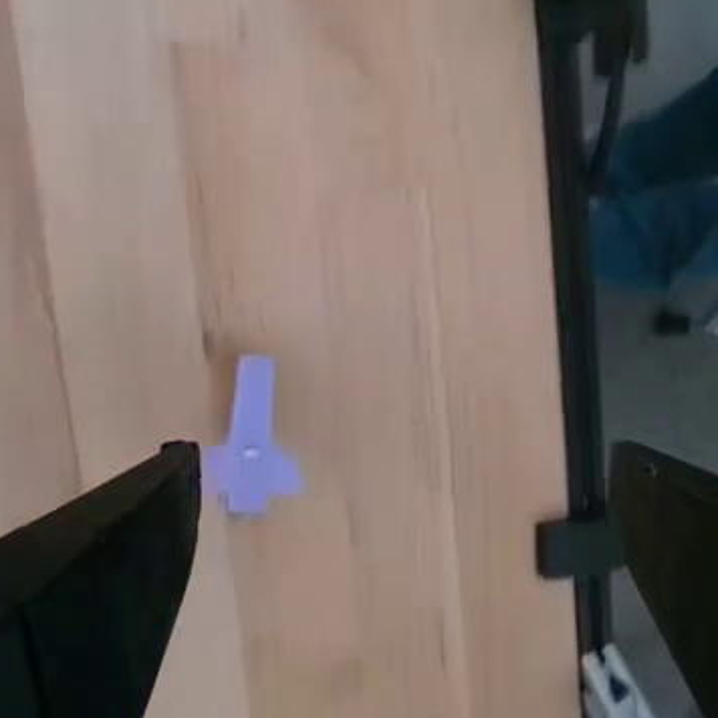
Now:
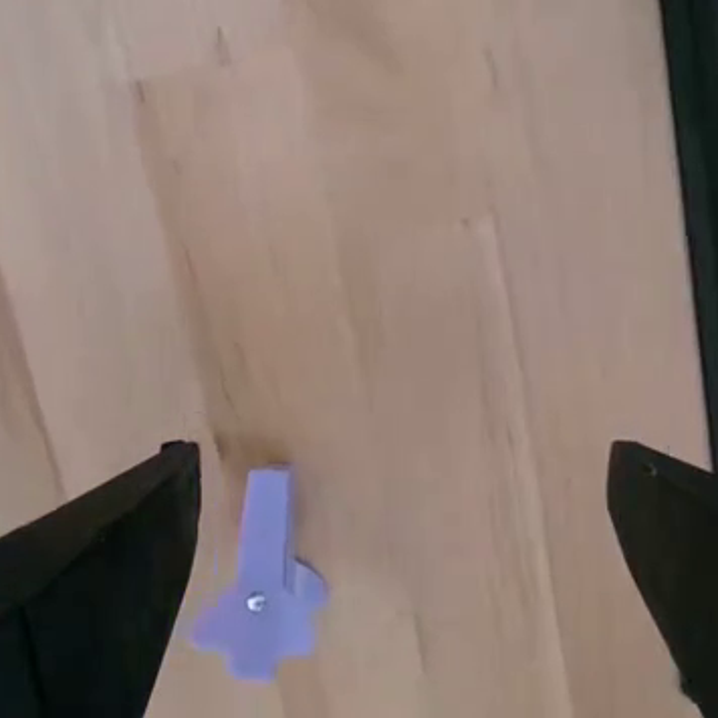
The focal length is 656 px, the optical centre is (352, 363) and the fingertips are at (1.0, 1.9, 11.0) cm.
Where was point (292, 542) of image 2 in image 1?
[276, 416]
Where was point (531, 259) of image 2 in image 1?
[450, 228]
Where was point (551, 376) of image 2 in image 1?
[460, 322]
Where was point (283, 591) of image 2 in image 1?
[272, 448]
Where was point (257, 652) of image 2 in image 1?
[254, 491]
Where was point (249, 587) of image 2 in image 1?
[245, 444]
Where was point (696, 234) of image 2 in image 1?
[556, 227]
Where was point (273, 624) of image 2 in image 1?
[264, 471]
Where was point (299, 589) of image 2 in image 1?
[282, 451]
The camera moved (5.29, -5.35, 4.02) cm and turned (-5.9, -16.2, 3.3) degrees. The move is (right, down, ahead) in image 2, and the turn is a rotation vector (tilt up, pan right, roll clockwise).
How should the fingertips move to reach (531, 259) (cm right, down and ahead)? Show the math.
Same point in image 1: (450, 228)
Lens distortion: small
Corrected for the turn = (450, 228) rotated by (5.9, 16.2, -3.3) degrees = (648, 128)
Disparity in y = 128 − 259 = -131 px
Pixels from centre = 128 − 363 = -235 px
Depth = (focal length × move down − pixels from centre × move ahead) ÷ disparity = (656 × (-5.35) − (-235) × 4.02) ÷ (-131) = (-3509.6 − (-944.7)) ÷ (-131) = -2564.9 ÷ (-131) = 19.6 cm
Right of the camera = (x − centre x) × depth ÷ focal length = (531 − 352) × 19.6 ÷ 656 = 5.3 cm
Down from the camera = (y − centre y) × depth ÷ focal length = (259 − 363) × 19.6 ÷ 656 = -3.1 cm
Offset = (right, down, depth) − fingertips = (5.3, -3.1, 19.6) − (1.0, 1.9, 11.0) = (4.3, -5.0, 8.6) cm
If I closed now, would that point be between the fingertips? no
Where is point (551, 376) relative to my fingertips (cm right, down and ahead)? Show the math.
Same point in image 1: (460, 322)
Lens distortion: small
Corrected for the turn = (460, 322) rotated by (5.9, 16.2, -3.3) degrees = (664, 233)
Disparity in y = 233 − 376 = -143 px
Pixels from centre = 233 − 363 = -130 px
Depth = (focal length × move down − pixels from centre × move ahead) ÷ disparity = (656 × (-5.35) − (-130) × 4.02) ÷ (-143) = (-3509.6 − (-522.6)) ÷ (-143) = -2987 ÷ (-143) = 20.9 cm
Right of the camera = (x − centre x) × depth ÷ focal length = (551 − 352) × 20.9 ÷ 656 = 6.3 cm
Down from the camera = (y − centre y) × depth ÷ focal length = (376 − 363) × 20.9 ÷ 656 = 0.4 cm
Offset = (right, down, depth) − fingertips = (6.3, 0.4, 20.9) − (1.0, 1.9, 11.0) = (5.3, -1.5, 9.9) cm
If I closed now, would that point be between the fingertips? no
